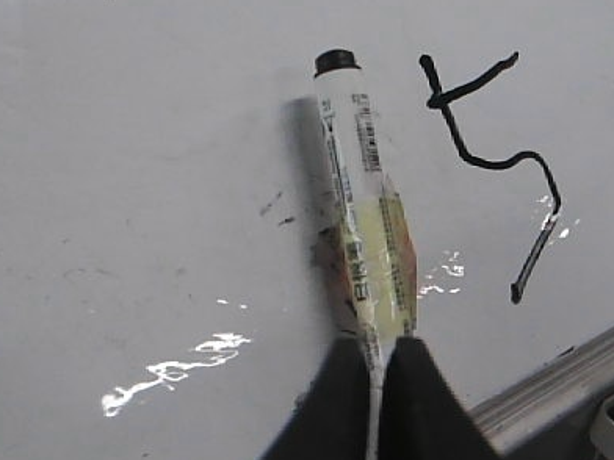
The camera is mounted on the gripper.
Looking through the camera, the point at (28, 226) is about 21.1 centimetres away.
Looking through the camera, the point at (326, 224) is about 25.0 centimetres away.
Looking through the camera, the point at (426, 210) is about 26.8 centimetres away.
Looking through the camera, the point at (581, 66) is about 31.7 centimetres away.
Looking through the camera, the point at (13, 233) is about 20.9 centimetres away.
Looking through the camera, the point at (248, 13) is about 24.8 centimetres away.
